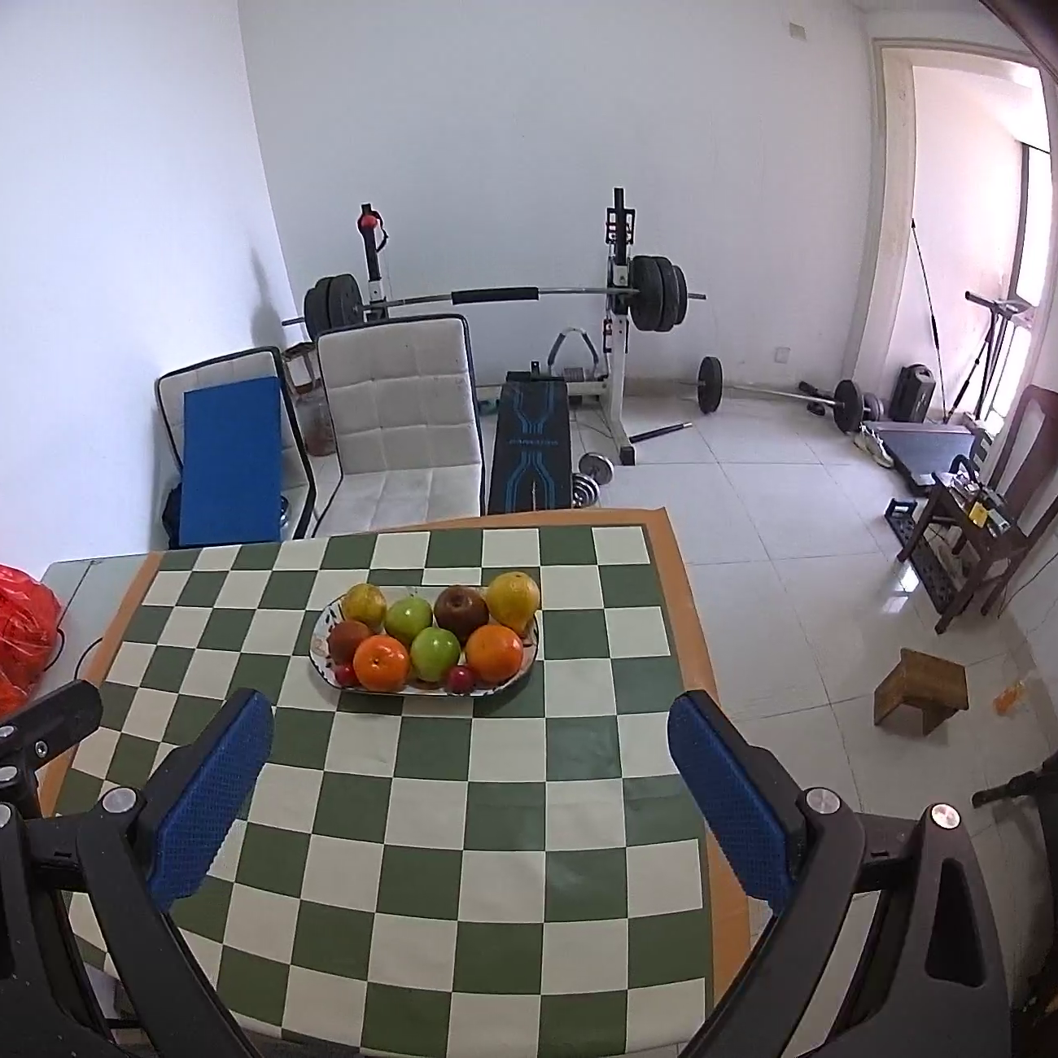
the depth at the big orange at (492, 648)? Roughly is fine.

Maybe 0.54 meters.

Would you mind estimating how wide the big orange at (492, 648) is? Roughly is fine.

Looks like 0.06 meters.

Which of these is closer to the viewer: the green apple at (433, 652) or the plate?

The green apple is in front.

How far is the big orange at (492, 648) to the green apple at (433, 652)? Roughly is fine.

Around 0.07 meters.

